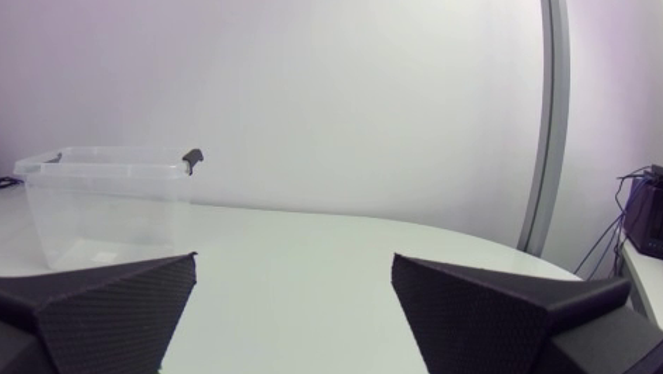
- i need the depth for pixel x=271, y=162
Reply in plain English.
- The depth of pixel x=271, y=162 is 77.9 centimetres.
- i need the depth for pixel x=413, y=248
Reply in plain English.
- The depth of pixel x=413, y=248 is 63.5 centimetres.
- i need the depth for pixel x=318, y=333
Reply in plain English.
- The depth of pixel x=318, y=333 is 35.3 centimetres.
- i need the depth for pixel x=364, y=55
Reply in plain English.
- The depth of pixel x=364, y=55 is 73.4 centimetres.
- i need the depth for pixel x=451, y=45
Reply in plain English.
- The depth of pixel x=451, y=45 is 74.5 centimetres.
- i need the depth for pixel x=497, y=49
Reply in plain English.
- The depth of pixel x=497, y=49 is 75.7 centimetres.
